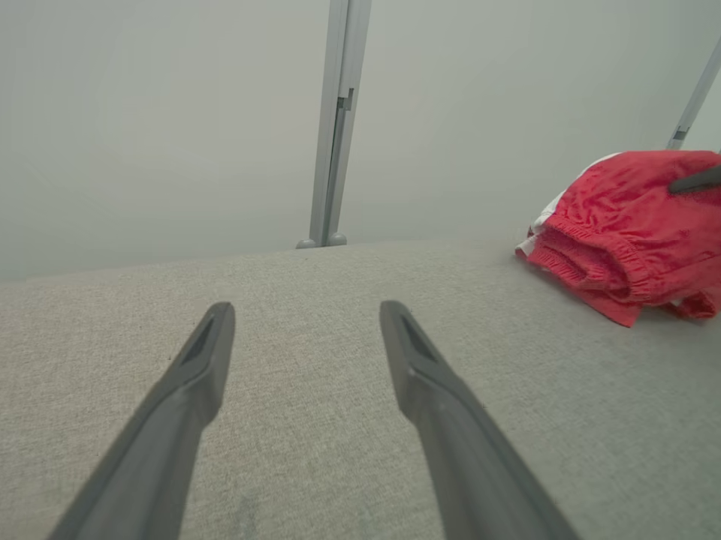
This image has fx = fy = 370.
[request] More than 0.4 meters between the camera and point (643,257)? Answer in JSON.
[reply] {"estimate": false}
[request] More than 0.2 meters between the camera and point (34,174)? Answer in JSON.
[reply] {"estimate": true}
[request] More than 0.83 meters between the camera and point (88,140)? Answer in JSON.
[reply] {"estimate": false}
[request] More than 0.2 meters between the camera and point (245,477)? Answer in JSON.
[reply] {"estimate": false}
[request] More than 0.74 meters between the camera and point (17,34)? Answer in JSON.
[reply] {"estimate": false}
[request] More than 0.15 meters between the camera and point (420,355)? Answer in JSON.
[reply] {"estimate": false}
